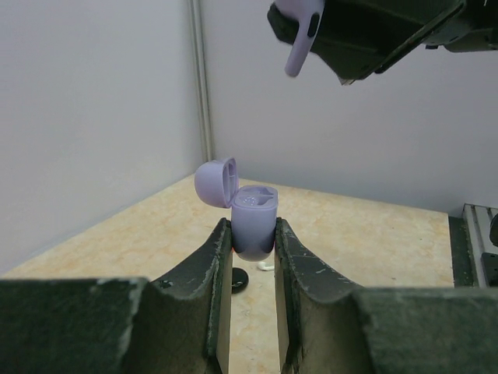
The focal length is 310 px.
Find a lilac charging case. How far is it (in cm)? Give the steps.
Pixel: (253, 204)
Edge pixels: (215, 160), (272, 246)
Span in pixels = √((272 − 215)² + (246 − 160)²) = 103 px
Real span ≈ 4.6 cm
Depth = focal length × real span / span in pixels = 310 × 4.6 / 103 = 13.8 cm
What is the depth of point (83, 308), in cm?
3.5
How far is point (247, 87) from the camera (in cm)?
86.9
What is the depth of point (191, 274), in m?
0.084
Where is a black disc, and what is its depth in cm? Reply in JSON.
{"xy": [239, 276], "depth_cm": 48.5}
